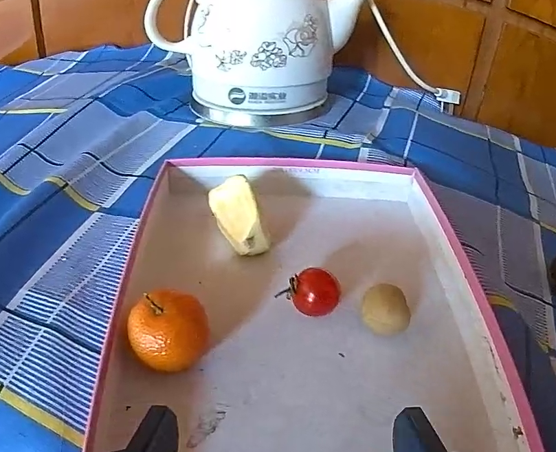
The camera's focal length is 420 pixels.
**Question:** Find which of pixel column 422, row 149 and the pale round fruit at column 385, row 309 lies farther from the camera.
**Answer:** pixel column 422, row 149

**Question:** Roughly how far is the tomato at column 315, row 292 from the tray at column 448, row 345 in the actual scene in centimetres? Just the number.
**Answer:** 8.1

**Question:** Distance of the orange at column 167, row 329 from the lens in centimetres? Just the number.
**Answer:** 17.5

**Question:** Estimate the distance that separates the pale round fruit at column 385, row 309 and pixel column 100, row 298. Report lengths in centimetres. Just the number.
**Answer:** 15.9

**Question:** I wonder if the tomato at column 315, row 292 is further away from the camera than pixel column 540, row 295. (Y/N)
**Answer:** N

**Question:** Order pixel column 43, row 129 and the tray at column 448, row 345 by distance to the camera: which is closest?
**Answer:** tray at column 448, row 345

